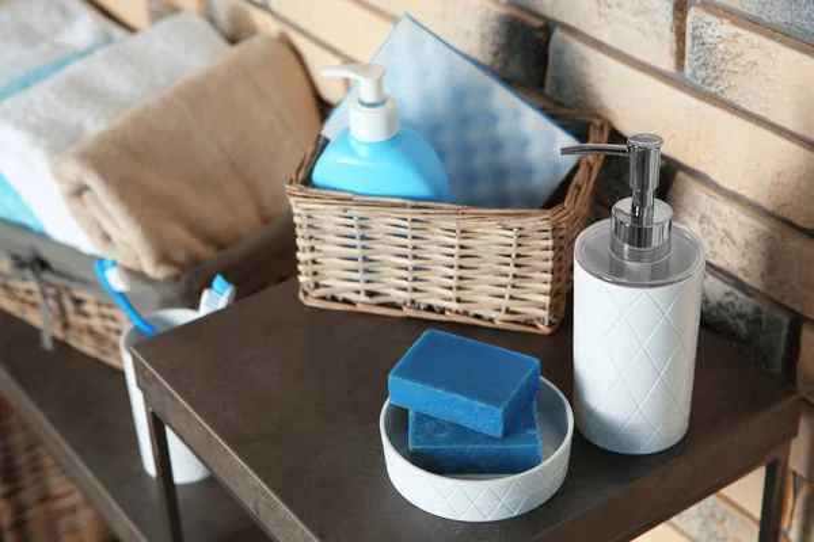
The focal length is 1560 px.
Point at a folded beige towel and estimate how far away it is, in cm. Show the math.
Pixel: (193, 161)
Opposite edges: (90, 237), (307, 80)
Span in the image = √((307 − 90)² + (237 − 80)²) = 268 px
Real span ≈ 21.0 cm
Distance from the camera = focal length × real span ÷ span in the image = 1560 × 21.0 ÷ 268 = 122.2 cm
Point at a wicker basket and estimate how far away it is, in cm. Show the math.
Pixel: (444, 249)
Opposite edges: (297, 258), (571, 244)
Span in the image = √((571 − 297)² + (258 − 244)²) = 274 px
Real span ≈ 17.3 cm
Distance from the camera = focal length × real span ÷ span in the image = 1560 × 17.3 ÷ 274 = 98.5 cm
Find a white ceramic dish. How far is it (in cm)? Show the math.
Pixel: (483, 487)
Opposite edges: (391, 481), (570, 454)
Span in the image = √((570 − 391)² + (481 − 454)²) = 181 px
Real span ≈ 10.0 cm
Distance from the camera = focal length × real span ÷ span in the image = 1560 × 10.0 ÷ 181 = 86.2 cm
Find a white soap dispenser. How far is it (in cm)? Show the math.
Pixel: (635, 313)
Opposite edges: (632, 451), (638, 134)
Span in the image = √((638 − 632)² + (451 − 134)²) = 317 px
Real span ≈ 17.7 cm
Distance from the camera = focal length × real span ÷ span in the image = 1560 × 17.7 ÷ 317 = 87.1 cm
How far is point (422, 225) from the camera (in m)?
0.965
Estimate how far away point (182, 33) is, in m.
1.360
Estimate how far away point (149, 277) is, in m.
1.183
